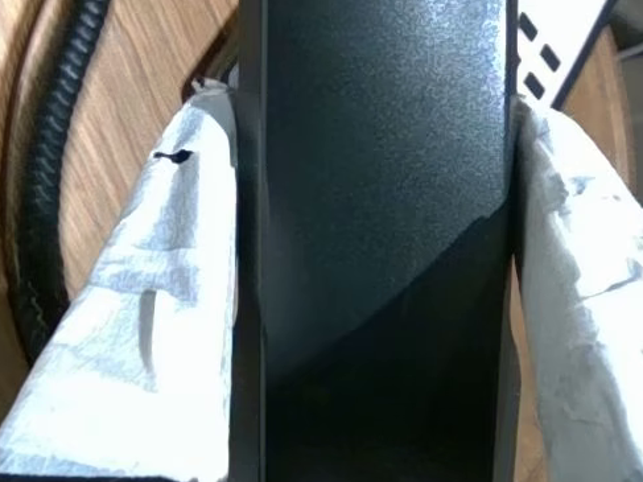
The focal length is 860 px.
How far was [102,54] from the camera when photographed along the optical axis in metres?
0.31

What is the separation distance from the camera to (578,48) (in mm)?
425

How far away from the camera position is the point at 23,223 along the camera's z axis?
0.29 meters

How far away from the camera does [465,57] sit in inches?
3.30

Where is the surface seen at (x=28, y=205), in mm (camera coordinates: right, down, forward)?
(-99, -12, 293)

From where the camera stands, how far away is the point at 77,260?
0.32 m

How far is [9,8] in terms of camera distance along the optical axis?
0.956 feet

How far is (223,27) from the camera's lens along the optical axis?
0.34m

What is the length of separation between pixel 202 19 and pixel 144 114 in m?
0.05

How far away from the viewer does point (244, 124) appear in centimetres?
8.9

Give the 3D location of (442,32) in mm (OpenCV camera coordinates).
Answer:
(12, -20, 83)

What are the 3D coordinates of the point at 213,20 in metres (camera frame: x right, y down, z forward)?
(-0.043, -0.089, 0.342)

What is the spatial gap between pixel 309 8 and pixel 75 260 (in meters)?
0.25

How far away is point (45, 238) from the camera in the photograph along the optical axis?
0.969 ft
